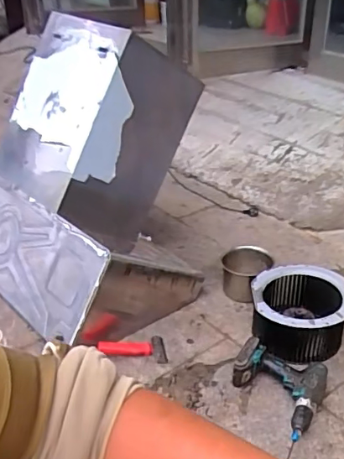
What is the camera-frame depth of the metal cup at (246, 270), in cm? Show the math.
Opposite edges: (247, 245), (247, 303)
Actual span parallel to the image plane ≈ 16.9 cm
Apparent span = 303 - 245 = 58 px
Focal length ≈ 500 px
Distance = focal length * actual span / apparent span = 500 * 16.9 / 58 = 145.7 cm
